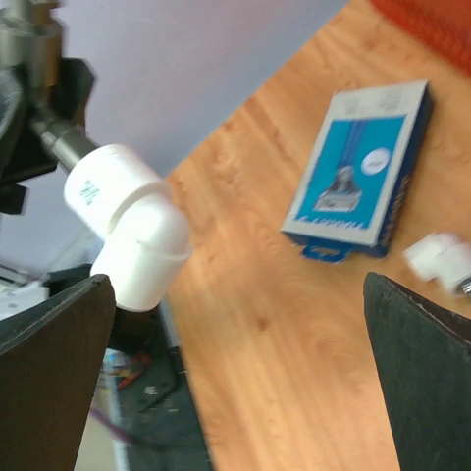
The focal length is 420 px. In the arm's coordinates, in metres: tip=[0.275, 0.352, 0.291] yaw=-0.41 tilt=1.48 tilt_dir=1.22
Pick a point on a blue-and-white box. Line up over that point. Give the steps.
Blue-and-white box: at (345, 208)
Spot straight below the gripper: (425, 411)
Gap right in the image ≈ -0.025 m
Gap up in the image ≈ 0.193 m
Image right, in the arm's axes = (cos(yaw), sin(yaw)) = (cos(-0.41), sin(-0.41)) = (0.917, -0.399)
Image up, in the arm's axes = (-sin(yaw), cos(yaw)) = (0.399, 0.917)
Move = gap right · image right + gap up · image up = -0.025 · (0.917, -0.399) + 0.193 · (0.399, 0.917) = (0.054, 0.187) m
Goal = tip + move = (0.275, 0.352) + (0.054, 0.187) = (0.329, 0.539) m
Length of the move = √(0.054² + 0.187²) = 0.195 m
Lined up to begin with (within 0.02 m)? 0.195 ≥ 0.02, so no
